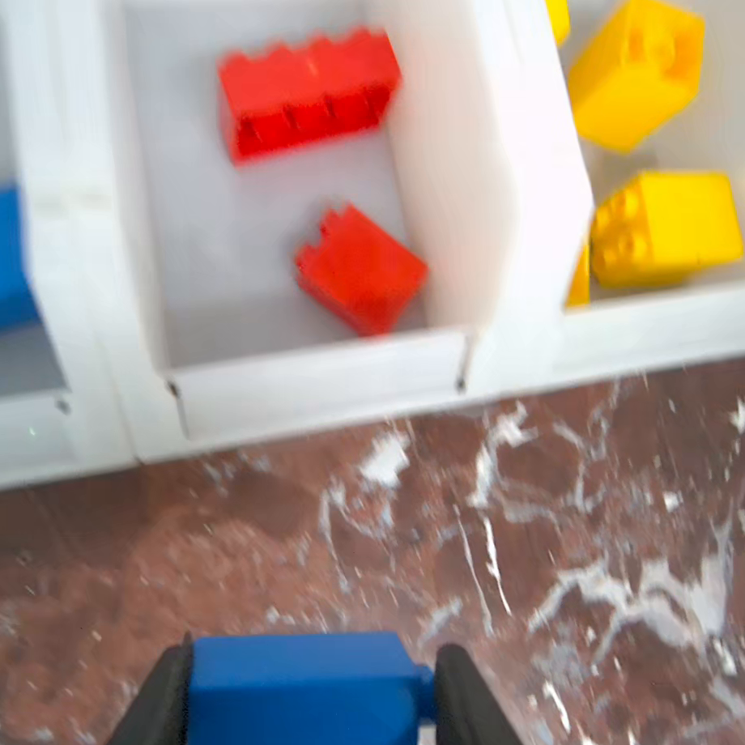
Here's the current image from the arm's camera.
Which border of the image, left or right, is nearer to the yellow brick at (635,76)?

right

If a card slides sideways across the lens and the long red lego at (316,93) is still visible after the yellow brick at (635,76) is hidden, which side did the card come from, right or left?

right

